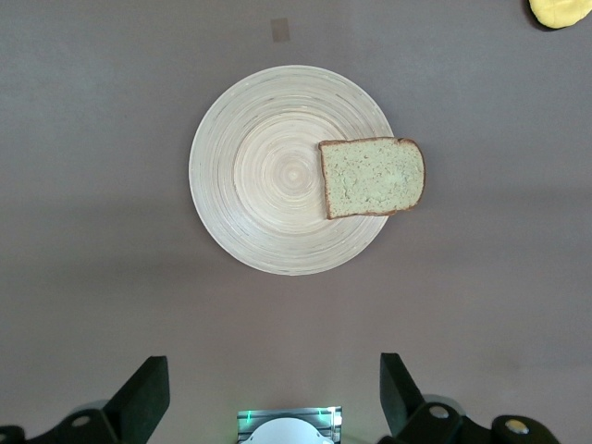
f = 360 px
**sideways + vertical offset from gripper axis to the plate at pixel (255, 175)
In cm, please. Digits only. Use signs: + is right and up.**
[-5.5, 10.5]

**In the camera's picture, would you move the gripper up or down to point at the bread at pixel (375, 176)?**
up

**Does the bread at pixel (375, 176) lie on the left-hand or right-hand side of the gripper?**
right

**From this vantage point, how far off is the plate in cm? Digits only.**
54.0

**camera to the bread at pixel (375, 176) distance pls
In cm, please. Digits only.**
50.5

